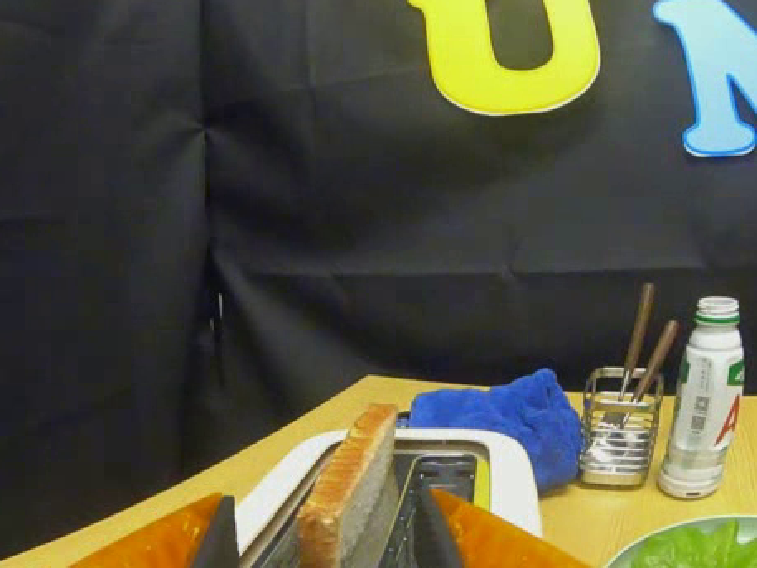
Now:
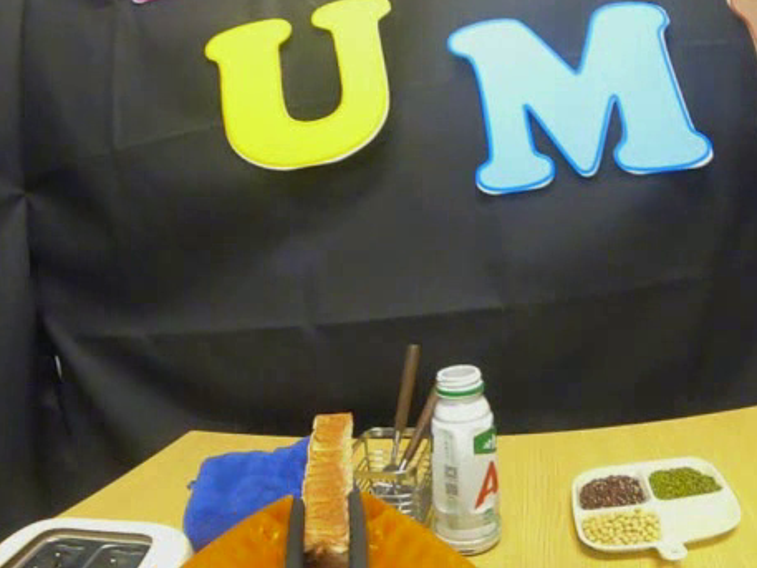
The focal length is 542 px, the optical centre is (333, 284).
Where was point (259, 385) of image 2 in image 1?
[445, 332]
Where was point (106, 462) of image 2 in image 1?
[264, 407]
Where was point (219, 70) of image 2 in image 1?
[423, 16]
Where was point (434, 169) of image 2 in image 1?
[639, 129]
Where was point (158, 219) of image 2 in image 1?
[355, 159]
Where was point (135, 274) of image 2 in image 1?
[324, 214]
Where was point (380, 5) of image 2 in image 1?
out of view
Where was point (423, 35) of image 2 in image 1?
[623, 2]
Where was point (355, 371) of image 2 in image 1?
[548, 324]
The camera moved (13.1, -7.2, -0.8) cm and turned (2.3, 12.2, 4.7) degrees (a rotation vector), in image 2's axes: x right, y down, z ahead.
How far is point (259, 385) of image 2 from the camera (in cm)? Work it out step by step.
Same point in image 1: (445, 332)
Lens distortion: too large to triangulate
Estimated depth ≈ 87.8 cm
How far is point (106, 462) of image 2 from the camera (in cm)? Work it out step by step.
Same point in image 1: (264, 407)
Lens distortion: too large to triangulate
Estimated depth ≈ 101.0 cm
